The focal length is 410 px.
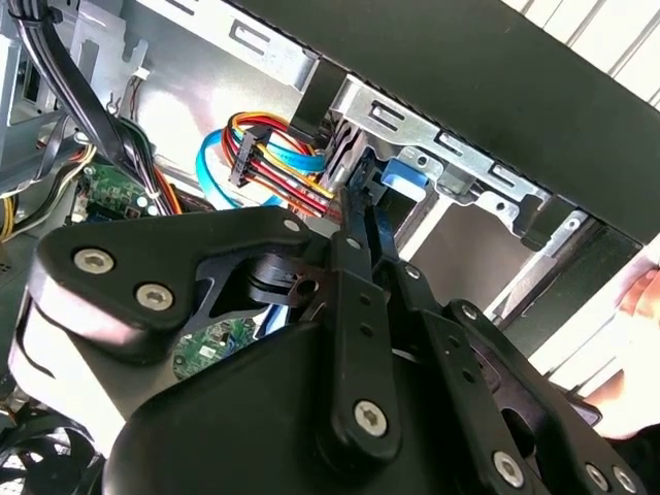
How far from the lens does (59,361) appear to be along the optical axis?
0.070 meters

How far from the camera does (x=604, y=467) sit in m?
0.083

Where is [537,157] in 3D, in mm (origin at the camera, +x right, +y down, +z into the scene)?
(67, -28, 130)

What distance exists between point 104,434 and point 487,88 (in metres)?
0.126

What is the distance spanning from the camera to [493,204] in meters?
0.154

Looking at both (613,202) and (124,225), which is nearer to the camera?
(124,225)

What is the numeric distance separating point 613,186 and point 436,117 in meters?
0.065

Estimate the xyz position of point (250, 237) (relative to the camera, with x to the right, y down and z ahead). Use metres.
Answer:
(-0.019, -0.002, 0.098)

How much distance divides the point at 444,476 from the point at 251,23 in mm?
121

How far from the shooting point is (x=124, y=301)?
67 mm

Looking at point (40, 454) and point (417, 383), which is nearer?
point (417, 383)

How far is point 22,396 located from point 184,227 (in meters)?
0.395

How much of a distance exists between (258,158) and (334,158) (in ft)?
0.152

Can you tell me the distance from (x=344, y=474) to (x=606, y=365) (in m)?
0.449

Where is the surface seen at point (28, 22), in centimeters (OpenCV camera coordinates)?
(-10.9, -8.1, 14.7)

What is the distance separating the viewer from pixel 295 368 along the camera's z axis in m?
0.076

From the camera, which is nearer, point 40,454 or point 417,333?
point 417,333

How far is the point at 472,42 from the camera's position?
0.377 feet

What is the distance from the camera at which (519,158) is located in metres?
0.131

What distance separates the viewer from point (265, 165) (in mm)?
164

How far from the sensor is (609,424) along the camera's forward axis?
0.442 m

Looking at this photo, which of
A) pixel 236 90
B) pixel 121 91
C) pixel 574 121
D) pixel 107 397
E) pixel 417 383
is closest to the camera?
pixel 107 397

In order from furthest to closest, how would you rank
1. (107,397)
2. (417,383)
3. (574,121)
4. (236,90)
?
(236,90)
(574,121)
(417,383)
(107,397)
